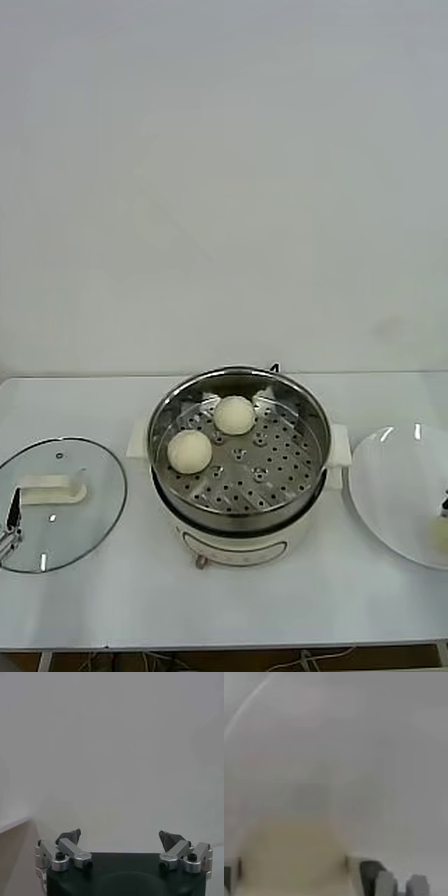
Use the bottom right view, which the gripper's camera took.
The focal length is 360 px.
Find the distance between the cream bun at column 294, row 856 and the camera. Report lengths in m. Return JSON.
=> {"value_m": 0.238}
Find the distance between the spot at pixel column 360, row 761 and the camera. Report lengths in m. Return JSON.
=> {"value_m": 0.249}
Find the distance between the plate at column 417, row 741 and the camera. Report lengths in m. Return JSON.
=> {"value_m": 0.257}
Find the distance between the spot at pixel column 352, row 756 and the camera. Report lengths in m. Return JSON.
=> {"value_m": 0.248}
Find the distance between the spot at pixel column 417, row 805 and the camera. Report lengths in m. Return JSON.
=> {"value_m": 0.258}
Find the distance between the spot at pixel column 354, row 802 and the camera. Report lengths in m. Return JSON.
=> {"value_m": 0.248}
